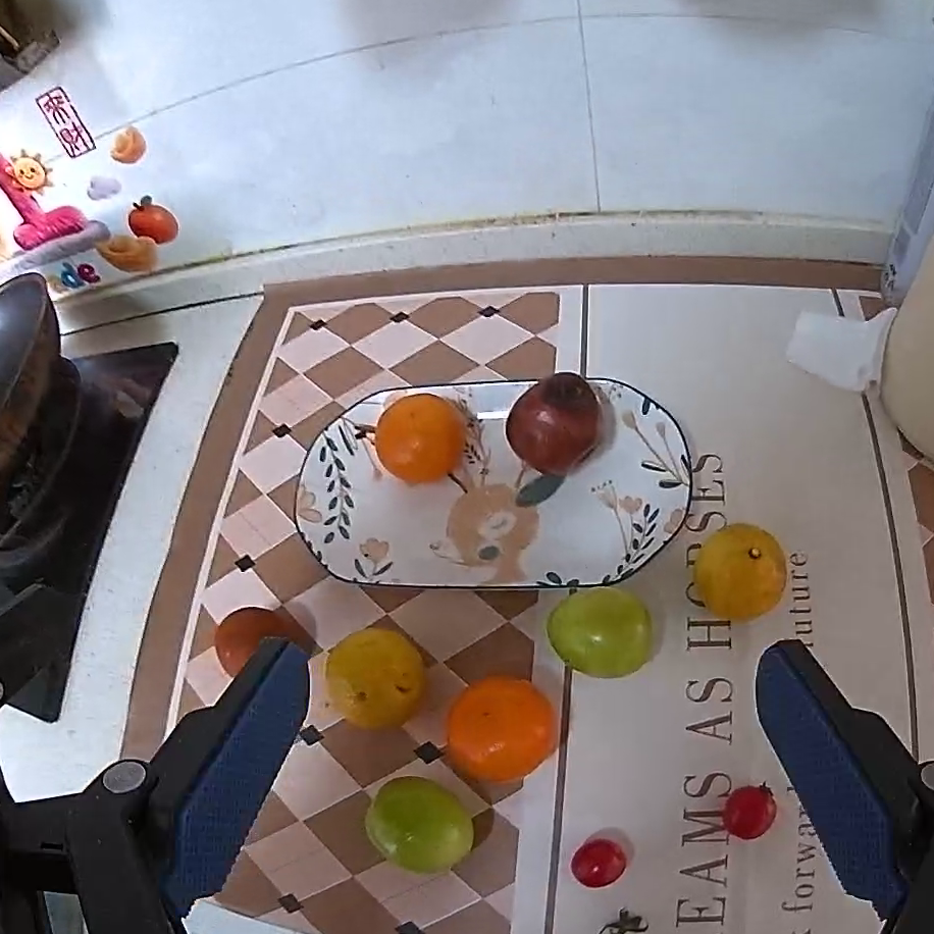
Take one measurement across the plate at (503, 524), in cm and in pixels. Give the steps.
True size ≈ 27.8 cm
Opposite edges: (298, 485), (690, 481)
Size in the image = √((690 - 298)² + (485 - 481)²) = 392 px
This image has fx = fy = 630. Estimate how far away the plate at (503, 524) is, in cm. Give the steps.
Depth = focal length · true size / size in the image = 630 · 27.8 / 392 = 44.7 cm
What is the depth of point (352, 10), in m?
0.35
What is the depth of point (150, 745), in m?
0.38
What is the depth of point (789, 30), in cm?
34.0
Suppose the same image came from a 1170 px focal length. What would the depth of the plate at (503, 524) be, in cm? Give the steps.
Depth = focal length · true size / size in the image = 1170 · 27.8 / 392 = 83.0 cm
